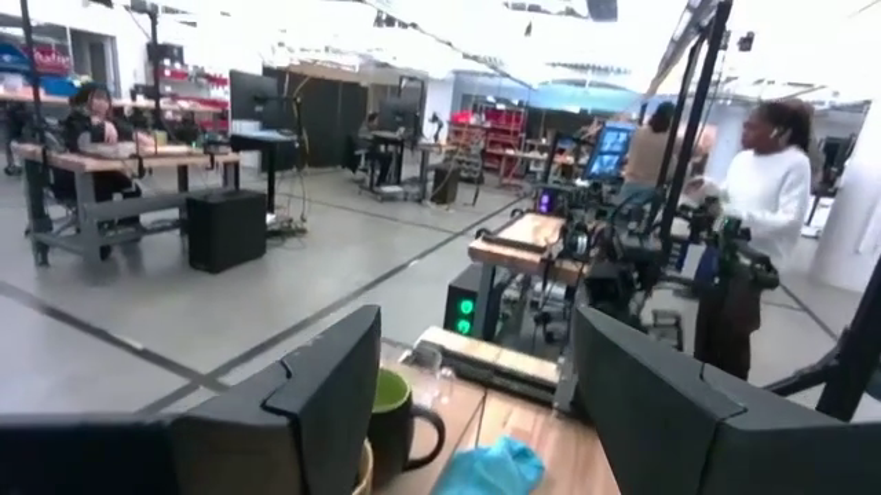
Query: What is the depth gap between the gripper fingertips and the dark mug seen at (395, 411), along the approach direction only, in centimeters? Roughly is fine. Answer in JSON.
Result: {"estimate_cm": 26}
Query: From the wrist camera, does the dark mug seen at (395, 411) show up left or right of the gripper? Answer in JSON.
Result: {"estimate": "left"}
